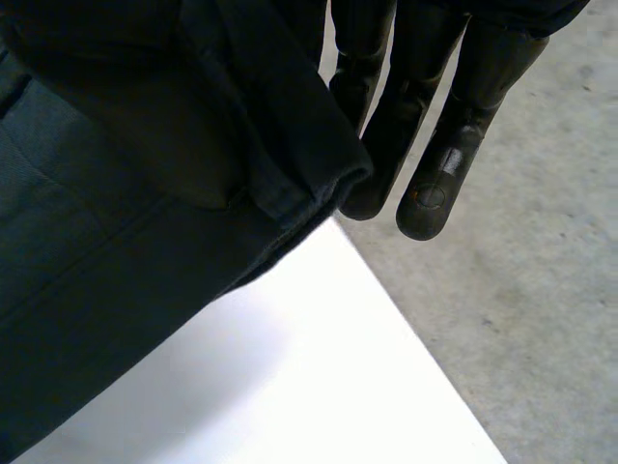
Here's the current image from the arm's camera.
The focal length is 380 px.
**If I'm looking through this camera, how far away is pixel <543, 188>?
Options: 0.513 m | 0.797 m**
0.513 m

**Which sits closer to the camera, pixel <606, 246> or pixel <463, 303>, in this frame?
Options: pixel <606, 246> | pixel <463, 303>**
pixel <606, 246>

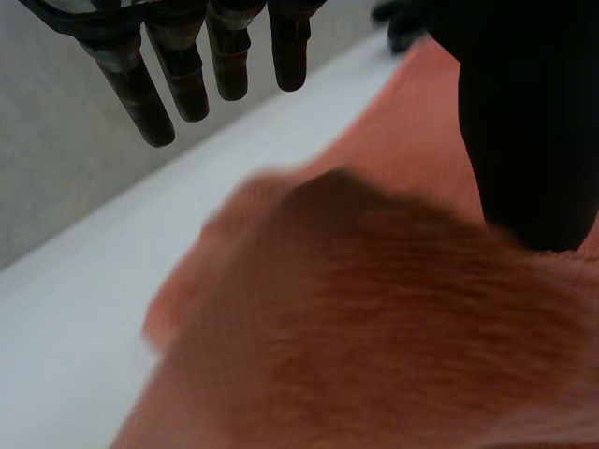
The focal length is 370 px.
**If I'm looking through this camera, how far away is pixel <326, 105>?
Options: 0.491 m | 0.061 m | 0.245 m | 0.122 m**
0.491 m

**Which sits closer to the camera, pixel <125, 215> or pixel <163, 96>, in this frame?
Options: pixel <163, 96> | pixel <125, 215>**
pixel <125, 215>

